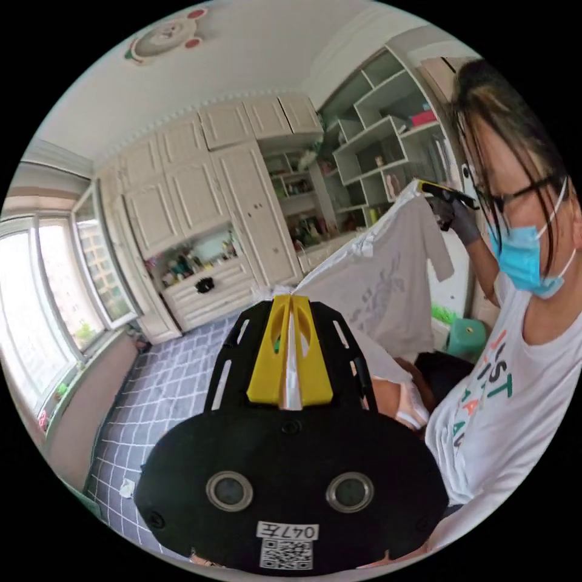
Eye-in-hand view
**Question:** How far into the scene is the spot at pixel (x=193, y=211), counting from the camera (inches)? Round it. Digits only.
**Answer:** 66

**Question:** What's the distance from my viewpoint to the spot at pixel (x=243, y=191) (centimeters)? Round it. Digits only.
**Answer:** 180

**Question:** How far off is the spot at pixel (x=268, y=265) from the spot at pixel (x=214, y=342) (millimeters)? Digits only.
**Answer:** 1172

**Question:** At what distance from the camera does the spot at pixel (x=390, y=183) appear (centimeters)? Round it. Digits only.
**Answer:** 167

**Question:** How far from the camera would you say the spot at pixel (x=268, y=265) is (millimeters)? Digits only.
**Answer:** 2203

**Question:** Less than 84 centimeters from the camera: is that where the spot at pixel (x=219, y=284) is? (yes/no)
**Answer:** No

